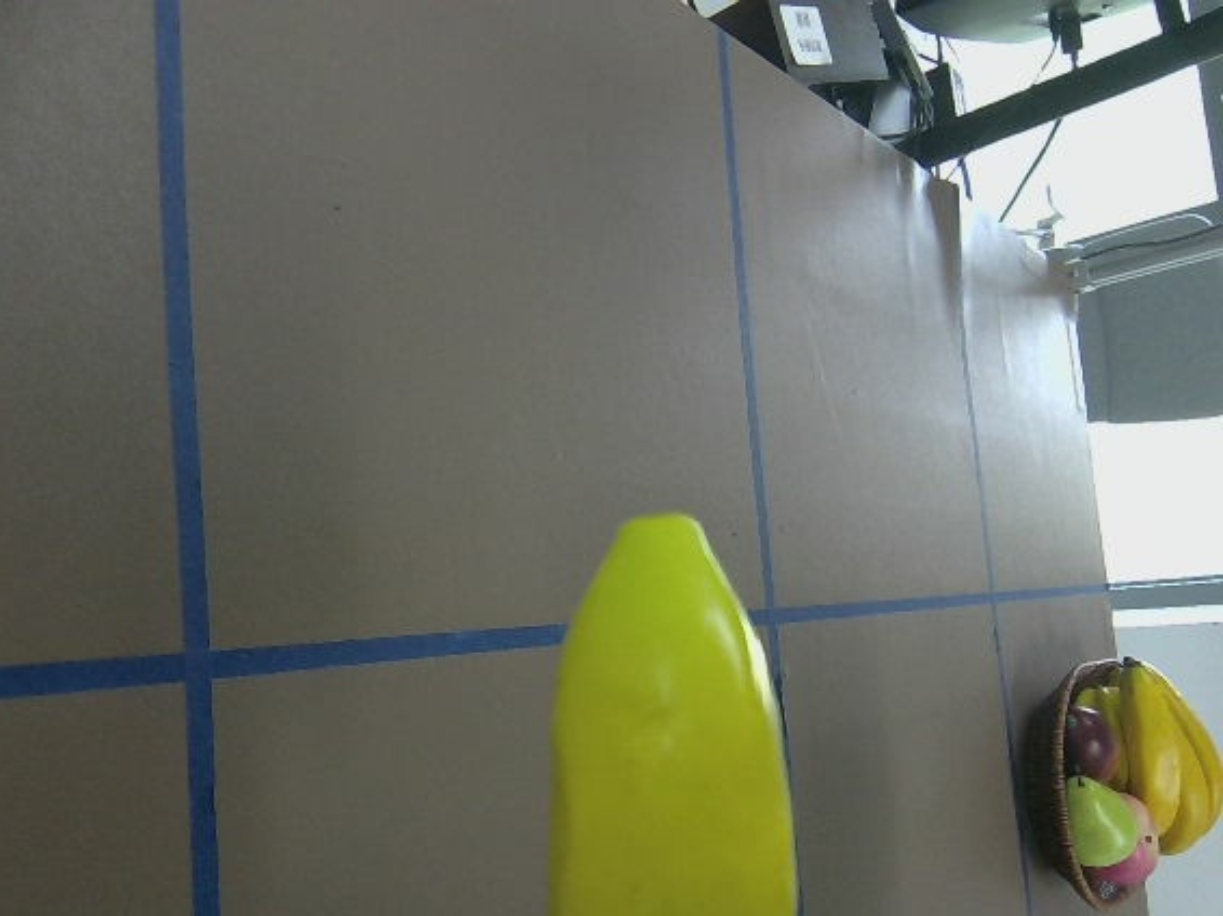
Not the length, the width: how wide is the green fruit at x=1105, y=832?
a) 0.5in
b) 0.8in
c) 1.3in
d) 2.2in
d)
Report the depth value at the green fruit at x=1105, y=832.
a) 20.7in
b) 34.2in
b)
Checking: how far is the green fruit at x=1105, y=832 from the wicker basket at x=1042, y=761?
a) 3.0in
b) 7.2in
c) 11.2in
d) 4.6in
a)
